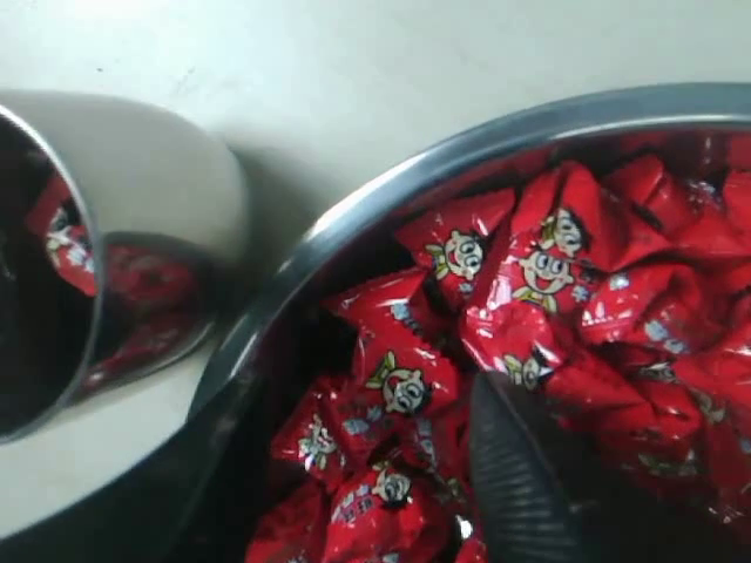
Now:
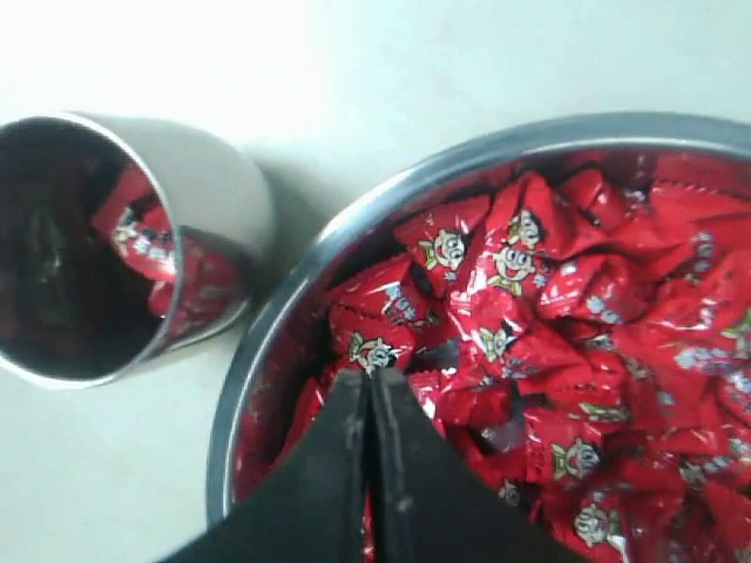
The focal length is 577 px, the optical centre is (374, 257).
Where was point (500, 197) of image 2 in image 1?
[529, 191]
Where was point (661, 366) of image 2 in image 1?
[740, 405]
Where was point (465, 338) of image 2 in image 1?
[486, 367]
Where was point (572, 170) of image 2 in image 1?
[623, 157]
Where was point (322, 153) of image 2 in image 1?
[310, 136]
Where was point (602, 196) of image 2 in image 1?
[663, 190]
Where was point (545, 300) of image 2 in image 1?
[587, 320]
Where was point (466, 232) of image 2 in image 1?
[485, 234]
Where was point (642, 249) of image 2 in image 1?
[714, 257]
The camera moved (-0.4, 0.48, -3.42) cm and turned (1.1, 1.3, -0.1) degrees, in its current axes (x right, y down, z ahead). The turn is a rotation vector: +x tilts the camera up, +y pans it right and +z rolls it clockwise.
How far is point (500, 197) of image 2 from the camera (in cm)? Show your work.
In image 1: (529, 191)
Lens distortion: small
Without the rotation = (529, 191) rotated by (-1.1, -1.3, 0.1) degrees = (515, 203)
Parallax in x = 515 - 500 = 15 px
Pixels from centre = 515 - 374 = 141 px
Depth = (focal length × move right - pixels from centre × move ahead) / parallax = (577 × (-0.4) - 141 × (-3.42)) / 15 = (-230.8 - (-482.22)) / 15 = 251.42 / 15 = 16.8 cm
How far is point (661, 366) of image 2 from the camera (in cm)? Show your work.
In image 1: (740, 405)
Lens distortion: small
Without the rotation = (740, 405) rotated by (-1.1, -1.3, 0.1) degrees = (723, 415)
Parallax in x = 723 - 661 = 62 px
Pixels from centre = 723 - 374 = 349 px
Depth = (focal length × move right - pixels from centre × move ahead) / parallax = (577 × (-0.4) - 349 × (-3.42)) / 62 = (-230.8 - (-1193.58)) / 62 = 962.78 / 62 = 15.5 cm
